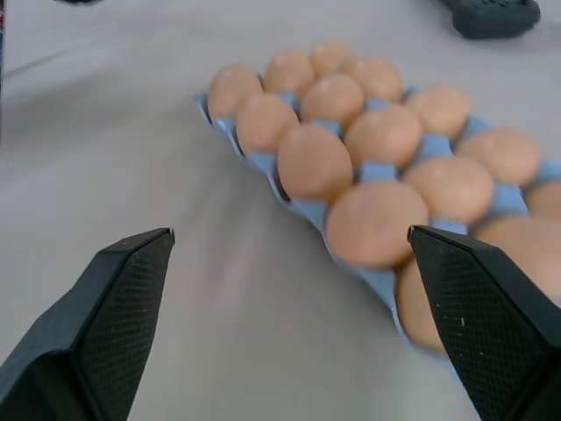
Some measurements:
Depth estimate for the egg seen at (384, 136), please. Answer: 18.0 centimetres
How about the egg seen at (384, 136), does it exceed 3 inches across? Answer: No
